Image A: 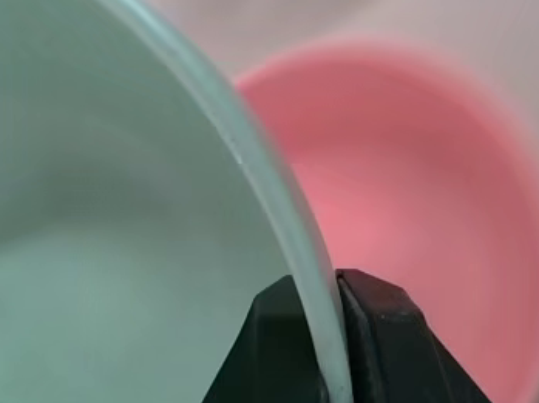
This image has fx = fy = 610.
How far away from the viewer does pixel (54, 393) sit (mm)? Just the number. 129
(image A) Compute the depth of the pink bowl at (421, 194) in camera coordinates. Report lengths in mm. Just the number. 219
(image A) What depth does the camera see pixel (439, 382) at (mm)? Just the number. 64
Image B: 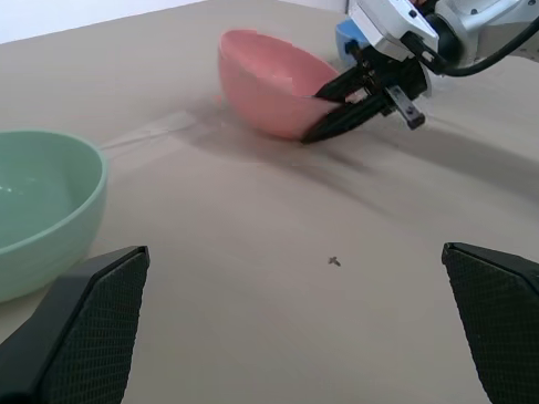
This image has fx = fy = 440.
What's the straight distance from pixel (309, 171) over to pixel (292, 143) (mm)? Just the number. 52
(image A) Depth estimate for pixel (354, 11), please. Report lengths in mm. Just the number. 254
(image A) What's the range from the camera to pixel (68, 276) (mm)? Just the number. 124
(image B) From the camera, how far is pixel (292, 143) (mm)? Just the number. 413
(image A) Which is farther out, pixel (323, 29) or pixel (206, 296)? pixel (323, 29)
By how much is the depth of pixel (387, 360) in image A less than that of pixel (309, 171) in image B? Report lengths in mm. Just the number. 307
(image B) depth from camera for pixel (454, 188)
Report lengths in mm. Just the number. 360
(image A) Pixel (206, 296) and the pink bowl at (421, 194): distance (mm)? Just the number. 128
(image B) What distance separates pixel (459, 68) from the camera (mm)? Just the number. 343
